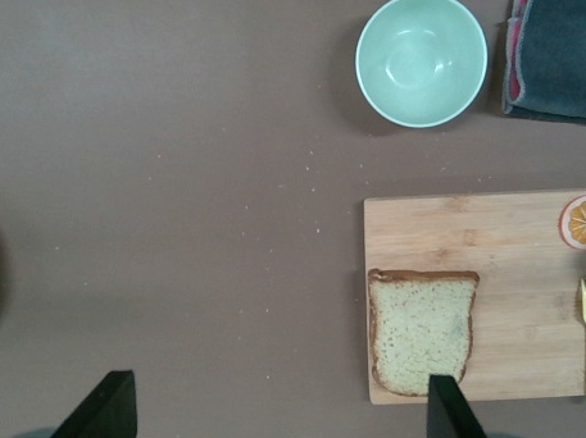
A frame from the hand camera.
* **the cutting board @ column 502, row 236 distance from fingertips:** 41.3 cm.
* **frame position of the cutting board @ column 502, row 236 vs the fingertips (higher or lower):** Higher.
